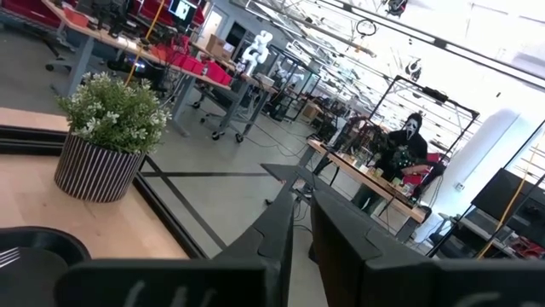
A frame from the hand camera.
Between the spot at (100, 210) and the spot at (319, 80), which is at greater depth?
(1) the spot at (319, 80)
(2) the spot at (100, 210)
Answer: 1
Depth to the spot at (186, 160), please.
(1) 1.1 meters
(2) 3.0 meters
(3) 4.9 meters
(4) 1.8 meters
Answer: 2
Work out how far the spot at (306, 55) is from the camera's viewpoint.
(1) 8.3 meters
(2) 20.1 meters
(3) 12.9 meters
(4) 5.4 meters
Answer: 4
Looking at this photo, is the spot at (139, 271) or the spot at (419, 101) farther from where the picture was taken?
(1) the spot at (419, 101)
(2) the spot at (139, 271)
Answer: 1
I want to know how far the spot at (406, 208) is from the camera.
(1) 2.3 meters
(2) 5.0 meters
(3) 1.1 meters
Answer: 1
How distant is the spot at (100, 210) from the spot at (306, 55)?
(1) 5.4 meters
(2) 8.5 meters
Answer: 1
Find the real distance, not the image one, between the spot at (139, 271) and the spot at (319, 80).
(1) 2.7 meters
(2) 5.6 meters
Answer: 2
